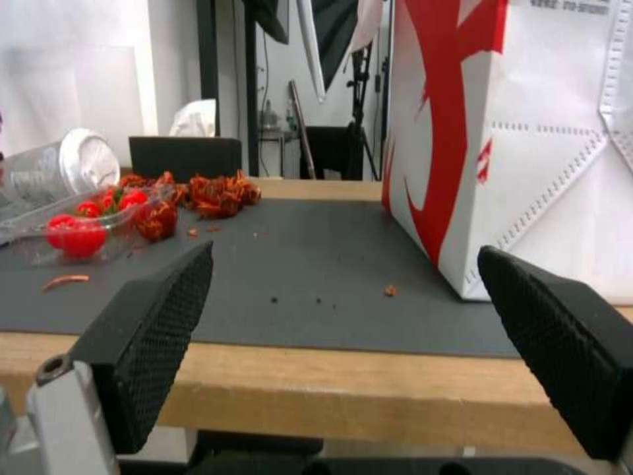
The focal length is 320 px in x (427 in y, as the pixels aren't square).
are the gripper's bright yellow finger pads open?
The gripper's finger pads are open, but they're black, not yellow.
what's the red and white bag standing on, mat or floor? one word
Mat
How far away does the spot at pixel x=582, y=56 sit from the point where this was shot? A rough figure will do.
The spot at pixel x=582, y=56 sits about 20 cm away.
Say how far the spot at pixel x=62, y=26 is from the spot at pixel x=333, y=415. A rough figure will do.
Looks like 99 cm.
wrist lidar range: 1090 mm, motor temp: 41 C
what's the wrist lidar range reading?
The wrist lidar range reads 1090 mm.
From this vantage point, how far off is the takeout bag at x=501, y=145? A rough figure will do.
Approximately 21 cm.
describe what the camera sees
An open black gripper faces a wooden table with a dark grey mat, holding a red-and-white bag on the right and a clear container of red tomatoes, a tipped-over can and some reddish-brown dried-looking pieces on the left.
